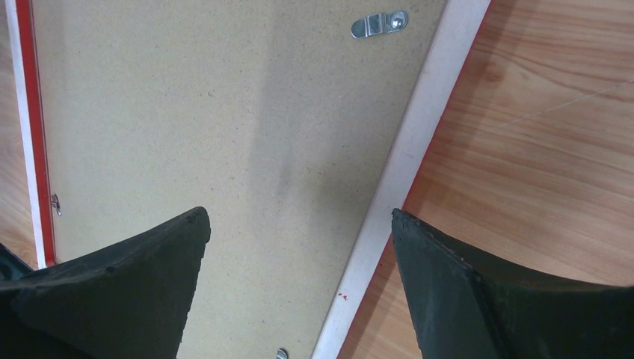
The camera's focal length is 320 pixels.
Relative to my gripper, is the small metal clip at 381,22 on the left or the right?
right
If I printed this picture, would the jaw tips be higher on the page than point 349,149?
no
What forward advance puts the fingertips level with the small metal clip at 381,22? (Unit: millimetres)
~62 millimetres
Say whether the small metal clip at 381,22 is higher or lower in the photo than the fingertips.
higher
